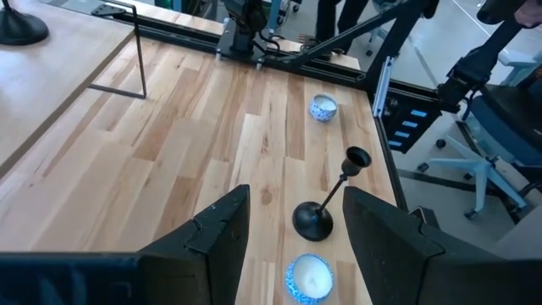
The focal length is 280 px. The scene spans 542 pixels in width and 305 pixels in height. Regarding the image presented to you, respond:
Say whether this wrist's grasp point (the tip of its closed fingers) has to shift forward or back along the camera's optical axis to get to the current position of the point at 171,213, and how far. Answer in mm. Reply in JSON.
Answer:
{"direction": "forward", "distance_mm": 304}

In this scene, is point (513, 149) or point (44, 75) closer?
point (44, 75)

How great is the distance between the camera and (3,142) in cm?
26.6

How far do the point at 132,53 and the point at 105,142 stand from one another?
0.291 m

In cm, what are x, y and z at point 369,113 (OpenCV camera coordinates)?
(25.3, -11.0, 71.7)

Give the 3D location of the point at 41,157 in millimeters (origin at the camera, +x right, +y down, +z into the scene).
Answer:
(-363, 3, 424)

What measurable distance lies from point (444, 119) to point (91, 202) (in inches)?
117.83

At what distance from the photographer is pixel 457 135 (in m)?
2.519

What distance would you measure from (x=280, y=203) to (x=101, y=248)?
0.268m

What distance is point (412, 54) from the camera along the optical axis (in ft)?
10.605

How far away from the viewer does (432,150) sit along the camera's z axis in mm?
2238

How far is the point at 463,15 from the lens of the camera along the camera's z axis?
15.716ft

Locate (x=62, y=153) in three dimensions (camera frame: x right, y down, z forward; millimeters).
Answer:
(-339, -2, 436)

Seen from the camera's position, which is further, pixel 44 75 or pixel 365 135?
pixel 365 135

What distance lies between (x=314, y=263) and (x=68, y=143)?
438mm

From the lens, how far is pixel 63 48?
0.377 meters

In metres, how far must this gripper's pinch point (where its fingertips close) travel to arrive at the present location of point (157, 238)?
0.341

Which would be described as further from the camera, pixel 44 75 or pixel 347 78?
pixel 347 78

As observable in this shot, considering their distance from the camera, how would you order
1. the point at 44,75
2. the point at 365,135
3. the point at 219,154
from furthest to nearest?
the point at 365,135
the point at 219,154
the point at 44,75

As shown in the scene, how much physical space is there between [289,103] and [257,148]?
179mm

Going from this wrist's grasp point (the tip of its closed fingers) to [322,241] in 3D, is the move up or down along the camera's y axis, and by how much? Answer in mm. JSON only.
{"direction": "down", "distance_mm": 119}

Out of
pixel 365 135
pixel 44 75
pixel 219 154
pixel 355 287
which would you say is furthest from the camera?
pixel 365 135

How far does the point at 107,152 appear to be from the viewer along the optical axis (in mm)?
459

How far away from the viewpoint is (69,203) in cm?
38.8

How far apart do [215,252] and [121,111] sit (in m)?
0.548

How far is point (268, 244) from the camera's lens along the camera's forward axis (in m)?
0.417

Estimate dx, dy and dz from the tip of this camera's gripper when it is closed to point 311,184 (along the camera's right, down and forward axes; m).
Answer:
(0.061, 0.035, 0.404)
